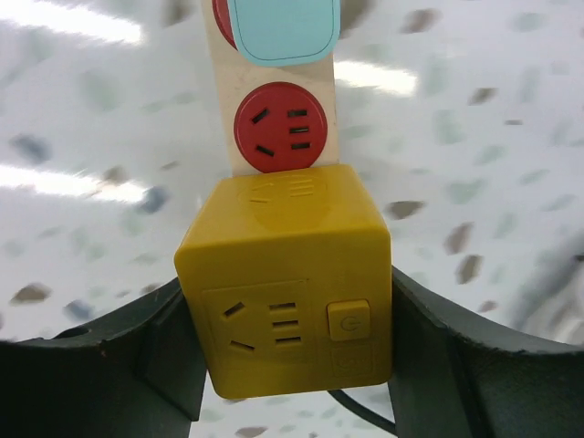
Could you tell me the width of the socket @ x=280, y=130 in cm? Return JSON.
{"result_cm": 3.6}
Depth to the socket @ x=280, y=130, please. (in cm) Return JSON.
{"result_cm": 13.9}
